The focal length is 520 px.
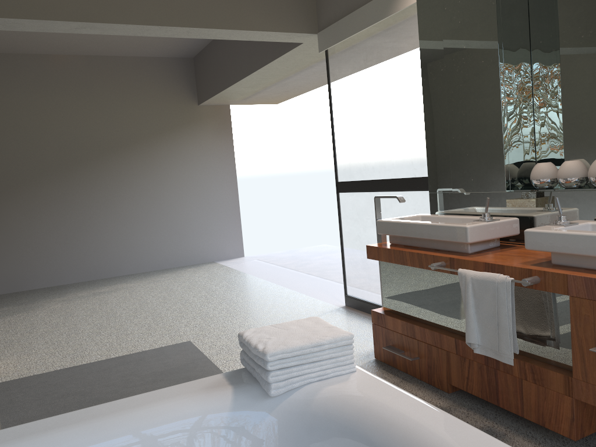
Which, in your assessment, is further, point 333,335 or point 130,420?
point 333,335

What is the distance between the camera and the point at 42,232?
6697 millimetres

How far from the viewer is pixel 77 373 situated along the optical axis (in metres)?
3.37

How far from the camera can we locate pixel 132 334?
13.7 feet

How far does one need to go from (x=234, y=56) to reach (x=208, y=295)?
2776 mm

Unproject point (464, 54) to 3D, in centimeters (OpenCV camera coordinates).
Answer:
(92, -90, 285)

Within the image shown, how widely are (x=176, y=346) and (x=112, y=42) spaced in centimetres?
431

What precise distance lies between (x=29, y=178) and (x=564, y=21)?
6.27m

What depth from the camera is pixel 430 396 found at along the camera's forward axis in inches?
102

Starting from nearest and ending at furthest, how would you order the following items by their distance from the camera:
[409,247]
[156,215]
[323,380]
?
[323,380] → [409,247] → [156,215]

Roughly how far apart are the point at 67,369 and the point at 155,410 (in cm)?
227

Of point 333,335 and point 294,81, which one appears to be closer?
point 333,335

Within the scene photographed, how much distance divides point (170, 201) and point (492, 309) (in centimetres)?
592

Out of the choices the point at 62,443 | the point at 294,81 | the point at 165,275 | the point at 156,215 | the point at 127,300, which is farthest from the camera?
the point at 156,215

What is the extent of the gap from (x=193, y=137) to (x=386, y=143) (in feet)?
9.67

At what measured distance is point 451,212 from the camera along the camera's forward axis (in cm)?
310

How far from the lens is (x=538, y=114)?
9.01ft

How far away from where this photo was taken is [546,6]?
263 cm

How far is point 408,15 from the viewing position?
840 cm

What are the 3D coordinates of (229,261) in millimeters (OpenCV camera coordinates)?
(-1024, 634, 7660)

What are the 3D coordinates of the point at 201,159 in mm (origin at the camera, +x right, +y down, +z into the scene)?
(-1419, -871, 7601)

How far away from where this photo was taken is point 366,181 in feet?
13.2

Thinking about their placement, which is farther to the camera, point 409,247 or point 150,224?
point 150,224
